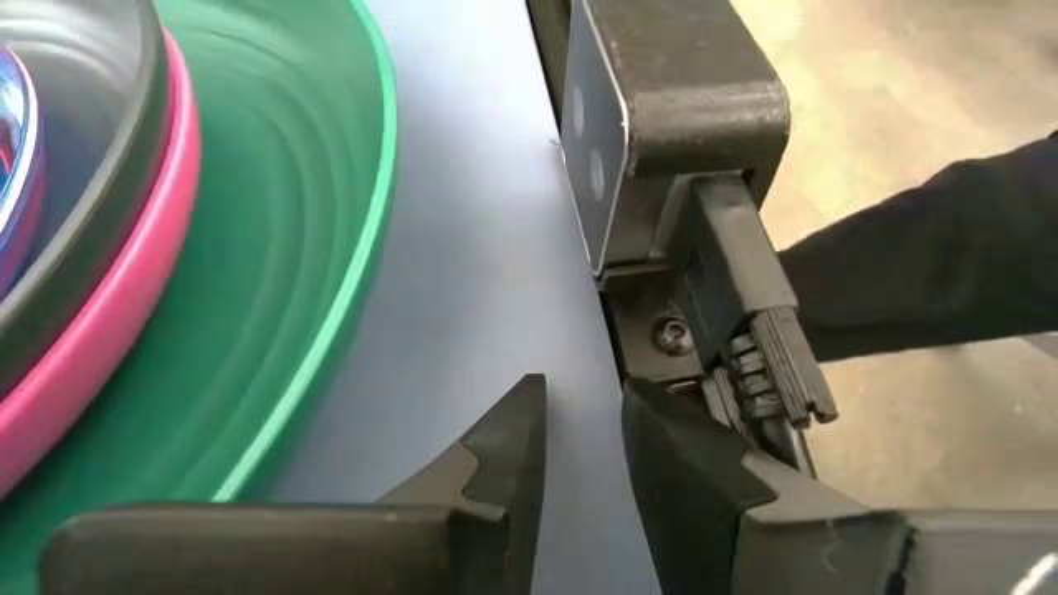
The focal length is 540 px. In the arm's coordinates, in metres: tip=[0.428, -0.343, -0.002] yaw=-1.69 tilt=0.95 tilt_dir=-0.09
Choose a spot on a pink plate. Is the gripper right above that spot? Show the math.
Pink plate: at (123, 283)
Going straight down, the gripper lands at: (582, 407)
Gap right in the picture ~ -0.080 m
Gap up in the picture ~ 0.009 m
Picture right, in the arm's axes = (cos(yaw), sin(yaw)) = (cos(-1.69), sin(-1.69)) = (-0.119, -0.993)
Picture up, in the arm's axes = (-sin(yaw), cos(yaw)) = (0.993, -0.119)
Move = gap right * picture right + gap up * picture up = -0.080 * (-0.119, -0.993) + 0.009 * (0.993, -0.119) = (0.018, 0.078) m
New position = tip + move = (0.428, -0.343) + (0.018, 0.078) = (0.446, -0.265) m
Length of the move = sqrt(0.018**2 + 0.078**2) = 0.080 m
Lined up (within 0.02 m)? 0.080 >= 0.02, so no
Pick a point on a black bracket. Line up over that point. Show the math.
Black bracket: at (663, 114)
Going straight down, the gripper lands at: (582, 407)
Gap right in the picture ~ 0.011 m
Gap up in the picture ~ 0.020 m
Picture right, in the arm's axes = (cos(yaw), sin(yaw)) = (cos(-1.69), sin(-1.69)) = (-0.119, -0.993)
Picture up, in the arm's axes = (-sin(yaw), cos(yaw)) = (0.993, -0.119)
Move = gap right * picture right + gap up * picture up = 0.011 * (-0.119, -0.993) + 0.020 * (0.993, -0.119) = (0.019, -0.013) m
New position = tip + move = (0.428, -0.343) + (0.019, -0.013) = (0.447, -0.356) m
Length of the move = sqrt(0.019**2 + (-0.013)**2) = 0.023 m
Lined up to begin with (within 0.02 m)? 0.023 >= 0.02, so no
